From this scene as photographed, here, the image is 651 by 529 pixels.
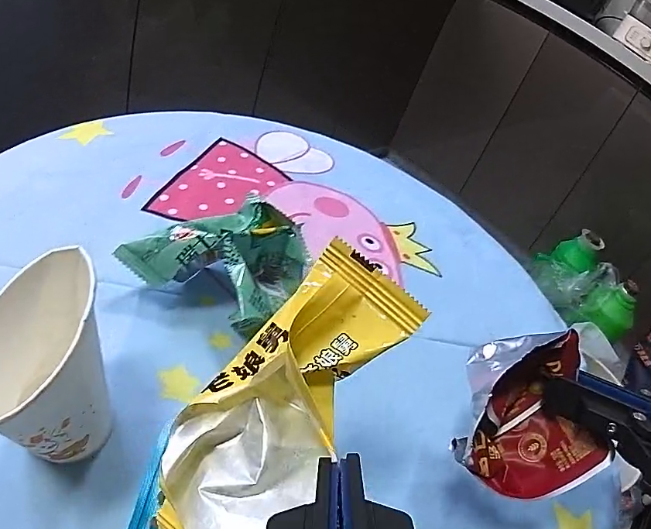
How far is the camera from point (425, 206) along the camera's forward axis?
44.1cm

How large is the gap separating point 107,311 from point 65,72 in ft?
2.086

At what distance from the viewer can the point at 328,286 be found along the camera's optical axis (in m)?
0.161

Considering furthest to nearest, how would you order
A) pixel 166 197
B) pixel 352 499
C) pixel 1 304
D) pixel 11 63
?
1. pixel 11 63
2. pixel 166 197
3. pixel 1 304
4. pixel 352 499

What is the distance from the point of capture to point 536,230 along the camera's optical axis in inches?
56.34

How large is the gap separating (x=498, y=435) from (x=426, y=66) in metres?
1.522

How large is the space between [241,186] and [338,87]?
992 millimetres

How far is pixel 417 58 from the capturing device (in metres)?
1.428

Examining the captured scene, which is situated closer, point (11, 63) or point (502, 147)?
point (11, 63)

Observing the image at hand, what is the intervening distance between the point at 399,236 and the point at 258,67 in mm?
787

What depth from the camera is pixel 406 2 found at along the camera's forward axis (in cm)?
119.6

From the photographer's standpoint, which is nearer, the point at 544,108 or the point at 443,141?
the point at 544,108

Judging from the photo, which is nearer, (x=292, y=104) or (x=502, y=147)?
(x=292, y=104)

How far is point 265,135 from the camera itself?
0.455 m

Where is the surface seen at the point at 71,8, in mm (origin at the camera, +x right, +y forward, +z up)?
(-399, 608, 435)

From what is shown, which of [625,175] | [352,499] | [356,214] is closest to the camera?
[352,499]

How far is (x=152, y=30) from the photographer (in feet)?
2.478

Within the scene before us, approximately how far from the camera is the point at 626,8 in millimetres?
1237

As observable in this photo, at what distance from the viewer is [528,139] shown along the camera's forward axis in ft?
4.412

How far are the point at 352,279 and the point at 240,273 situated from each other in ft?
0.351

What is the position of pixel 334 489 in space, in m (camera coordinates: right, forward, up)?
(0.002, 0.101, -0.051)

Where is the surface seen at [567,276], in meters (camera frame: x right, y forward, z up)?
(0.552, 0.998, -0.009)

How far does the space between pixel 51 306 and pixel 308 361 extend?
0.128 metres
